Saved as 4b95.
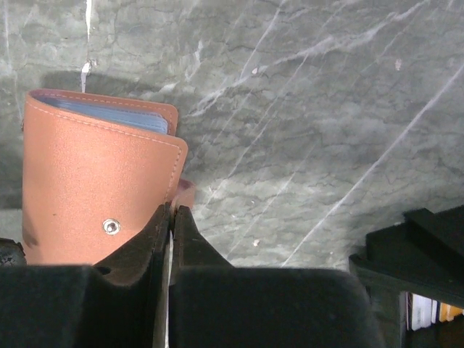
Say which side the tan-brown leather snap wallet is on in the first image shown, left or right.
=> Left
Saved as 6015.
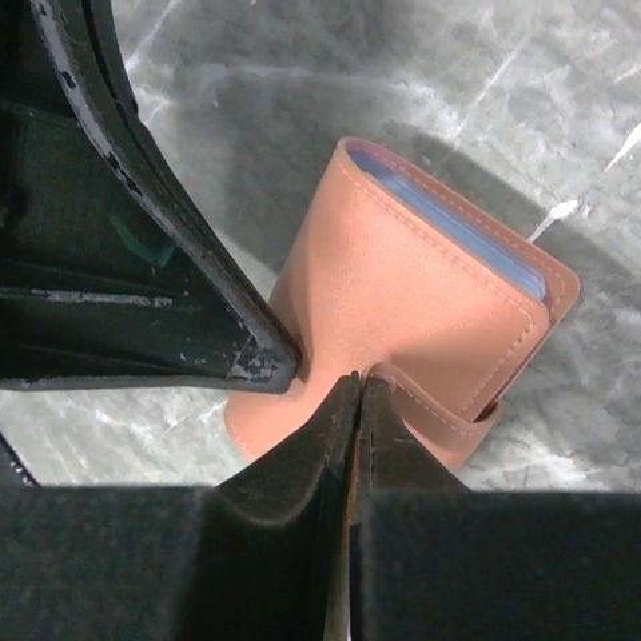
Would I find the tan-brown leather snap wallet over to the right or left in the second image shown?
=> Right
